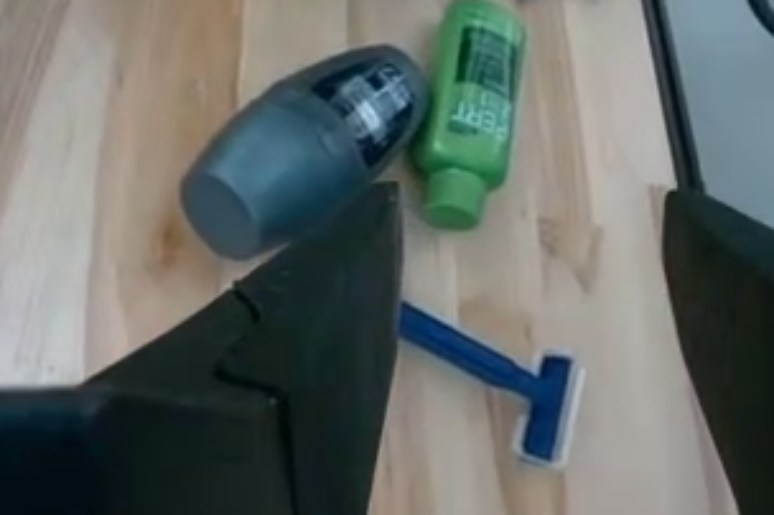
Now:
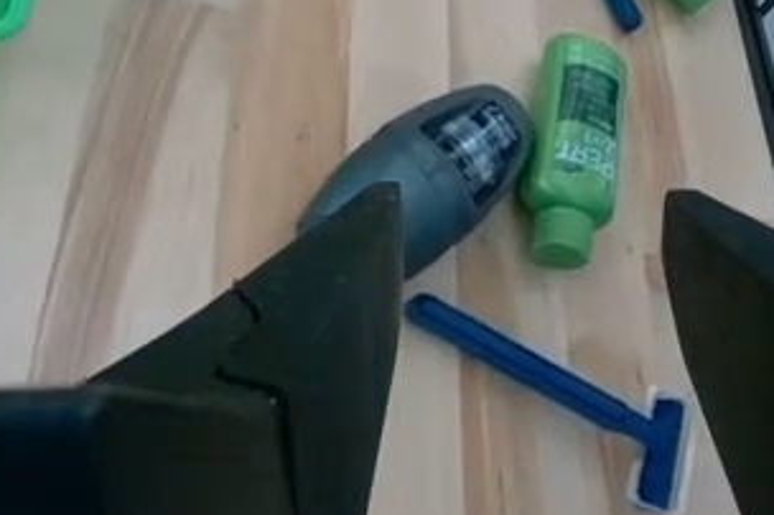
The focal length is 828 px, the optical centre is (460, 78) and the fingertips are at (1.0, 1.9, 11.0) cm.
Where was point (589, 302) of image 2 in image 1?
[480, 262]
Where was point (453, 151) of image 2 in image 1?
[346, 112]
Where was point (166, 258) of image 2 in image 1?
[41, 218]
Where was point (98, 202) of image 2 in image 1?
out of view
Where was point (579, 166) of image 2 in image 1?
[474, 129]
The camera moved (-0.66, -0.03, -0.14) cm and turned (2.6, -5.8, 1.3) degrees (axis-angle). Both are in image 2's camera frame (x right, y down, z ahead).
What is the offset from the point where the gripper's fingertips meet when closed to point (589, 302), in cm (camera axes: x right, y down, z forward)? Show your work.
In image 1: (480, 262)
Lens distortion: small
Corrected for the turn = (480, 262) rotated by (-2.6, 5.8, -1.3) degrees = (570, 302)
Shift in x = 570 - 589 = -19 px
Pixels from centre = 570 - 460 = 110 px
Depth = (focal length · move right - pixels from centre · move ahead) / shift = (828 · (-0.66) - 110 · (-0.14)) / (-19) = (-546.48 - (-15.4)) / (-19) = -531.08 / (-19) = 28.0 cm
Right of the camera = (x - centre x) · depth / focal length = (589 - 460) · 28.0 / 828 = 4.4 cm
Down from the camera = (y - centre y) · depth / focal length = (302 - 78) · 28.0 / 828 = 7.6 cm
Offset = (right, down, depth) - fingertips = (4.4, 7.6, 28.0) - (1.0, 1.9, 11.0) = (3.4, 5.7, 17.0) cm
Between the fingers? no
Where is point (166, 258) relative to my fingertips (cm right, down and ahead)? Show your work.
In image 1: (41, 218)
Lens distortion: small, but there's too little parallax to triangulate reliably
Depth ≈ 22.1 cm
Right of the camera = (x - centre x) · depth / focal length = (166 - 460) · 22.1 / 828 = -7.8 cm
Down from the camera = (y - centre y) · depth / focal length = (258 - 78) · 22.1 / 828 = 4.8 cm
Offset = (right, down, depth) - fingertips = (-7.8, 4.8, 22.1) - (1.0, 1.9, 11.0) = (-8.8, 2.9, 11.1) cm
Between the fingers? no
